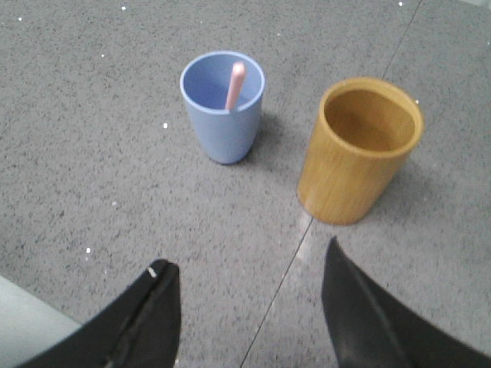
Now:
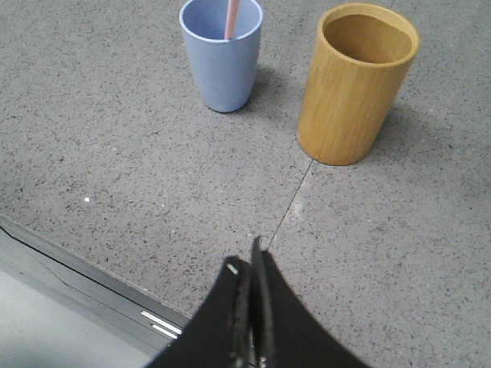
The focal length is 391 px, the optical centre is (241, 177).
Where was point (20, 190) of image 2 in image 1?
[20, 247]
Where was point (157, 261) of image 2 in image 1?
hidden
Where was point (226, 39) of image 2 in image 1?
[227, 110]
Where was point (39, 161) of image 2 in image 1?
[39, 216]
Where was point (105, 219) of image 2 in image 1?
[104, 281]
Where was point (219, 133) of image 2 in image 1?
[219, 186]
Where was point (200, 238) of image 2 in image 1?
[197, 303]
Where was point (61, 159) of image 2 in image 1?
[61, 213]
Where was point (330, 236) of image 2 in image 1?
hidden
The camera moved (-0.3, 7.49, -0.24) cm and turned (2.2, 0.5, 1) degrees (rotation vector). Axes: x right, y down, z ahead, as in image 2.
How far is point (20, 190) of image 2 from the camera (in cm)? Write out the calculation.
Same point in image 1: (20, 247)
Lens distortion: small
With the camera's turn undone = (20, 247) rotated by (-2.2, -0.5, -1) degrees = (15, 267)
Parallax in y = 267 - 190 = 77 px
Pixels from centre = 267 - 177 = 90 px
Depth = (focal length · move down - pixels from centre · move ahead) / parallax = (391 · 7.49 - 90 · (-0.24)) / 77 = (2928.59 - (-21.6)) / 77 = 2950.19 / 77 = 38.3 cm
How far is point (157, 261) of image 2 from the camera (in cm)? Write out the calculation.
Same point in image 1: hidden, so can't triangulate
Depth ≈ 34.4 cm
